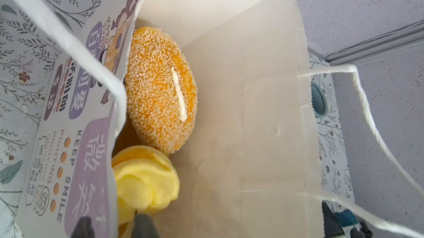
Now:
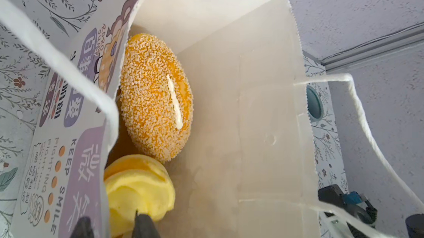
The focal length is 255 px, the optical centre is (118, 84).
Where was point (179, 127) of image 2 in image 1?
[183, 119]
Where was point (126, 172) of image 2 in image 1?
[132, 161]
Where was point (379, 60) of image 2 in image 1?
[384, 56]
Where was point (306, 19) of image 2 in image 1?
[310, 15]
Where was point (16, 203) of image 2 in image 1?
[22, 195]
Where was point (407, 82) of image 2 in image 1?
[412, 79]
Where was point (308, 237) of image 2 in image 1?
[311, 225]
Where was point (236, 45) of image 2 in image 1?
[240, 38]
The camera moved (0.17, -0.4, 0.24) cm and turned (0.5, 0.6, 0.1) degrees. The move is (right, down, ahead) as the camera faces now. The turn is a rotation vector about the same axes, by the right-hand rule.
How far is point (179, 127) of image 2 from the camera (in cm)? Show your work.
Match in image 1: (183, 119)
Lens distortion: small
Corrected for the turn = (183, 119) rotated by (-0.5, -0.6, -0.1) degrees = (180, 121)
Shift in y = 121 − 127 = -6 px, too small to triangulate
Depth by eye ≈ 21.9 cm
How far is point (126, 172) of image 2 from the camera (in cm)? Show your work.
Match in image 1: (132, 161)
Lens distortion: small, but non-square pixels can throw off triangulation
Depth by eye ≈ 15.8 cm
